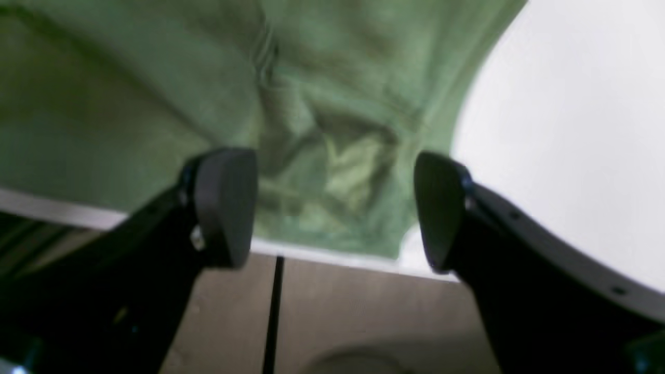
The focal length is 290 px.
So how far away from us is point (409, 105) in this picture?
about 18.6 cm
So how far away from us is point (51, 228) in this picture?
about 19.6 cm
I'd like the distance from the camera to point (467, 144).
about 20.3 cm
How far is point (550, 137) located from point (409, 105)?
about 11.3 cm
